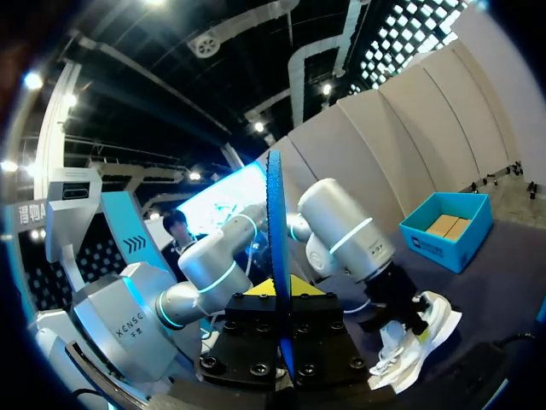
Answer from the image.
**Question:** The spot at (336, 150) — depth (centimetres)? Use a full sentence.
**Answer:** The spot at (336, 150) sits 181.4 centimetres from the camera.

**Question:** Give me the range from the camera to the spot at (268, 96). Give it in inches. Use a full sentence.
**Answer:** Looking through the camera, the spot at (268, 96) is about 179.5 inches away.

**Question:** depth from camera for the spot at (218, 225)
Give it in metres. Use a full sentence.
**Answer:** Seen from the camera, the spot at (218, 225) lies at a depth of 1.770 metres.

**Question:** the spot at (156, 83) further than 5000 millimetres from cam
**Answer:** No

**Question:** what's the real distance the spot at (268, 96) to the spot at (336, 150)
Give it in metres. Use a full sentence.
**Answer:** Going straight from the spot at (268, 96) to the spot at (336, 150) covers 4.001 metres.

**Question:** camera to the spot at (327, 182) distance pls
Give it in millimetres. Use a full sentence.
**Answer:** The spot at (327, 182) is at a depth of 318 millimetres.

